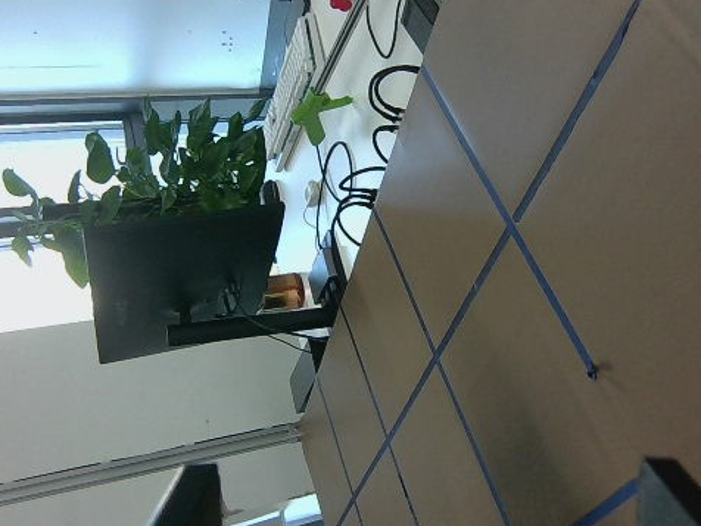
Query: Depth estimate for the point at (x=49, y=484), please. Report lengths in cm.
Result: 137.9 cm
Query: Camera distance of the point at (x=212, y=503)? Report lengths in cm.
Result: 14.3 cm
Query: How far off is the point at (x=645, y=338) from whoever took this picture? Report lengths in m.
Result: 0.491 m
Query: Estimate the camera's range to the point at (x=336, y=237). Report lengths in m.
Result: 1.302 m
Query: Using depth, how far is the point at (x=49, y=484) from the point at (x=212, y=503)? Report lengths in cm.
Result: 141.0 cm
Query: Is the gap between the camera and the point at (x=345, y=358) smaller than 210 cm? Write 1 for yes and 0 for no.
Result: 1
